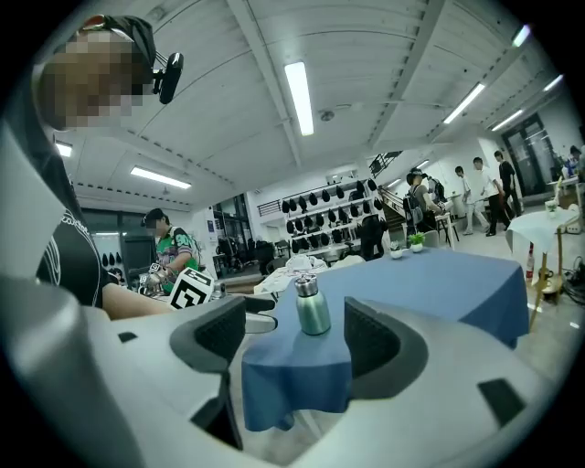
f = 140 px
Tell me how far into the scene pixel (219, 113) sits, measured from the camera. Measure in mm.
1402 millimetres

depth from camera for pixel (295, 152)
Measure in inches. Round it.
102 inches

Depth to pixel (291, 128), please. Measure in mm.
1938 millimetres

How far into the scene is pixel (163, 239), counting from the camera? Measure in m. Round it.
1.10 metres

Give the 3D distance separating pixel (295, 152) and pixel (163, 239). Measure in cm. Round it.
266 centimetres

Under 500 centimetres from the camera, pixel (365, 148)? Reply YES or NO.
YES

